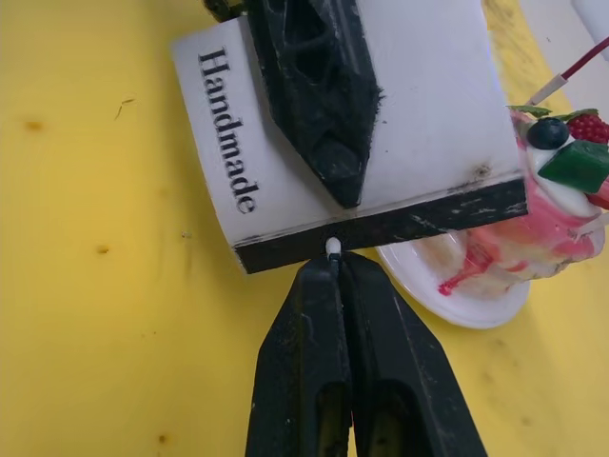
[request] distance camera point (126, 361)
Round it.
[reply] Around 13 cm
[request] the match at pixel (333, 248) further than 20 cm from cam
[reply] No
[request] Depth reading at the matchbox at pixel (419, 124)? Round it.
[reply] Around 10 cm
[request] Seen from the camera, which is farther off, point (22, 110) or point (195, 87)?
[reply] Point (22, 110)
[request] Is point (415, 88) located more distant from the camera compared to point (331, 320)?
[reply] Yes
[request] which one is more distant point (126, 323) or point (163, 163)
[reply] Point (163, 163)
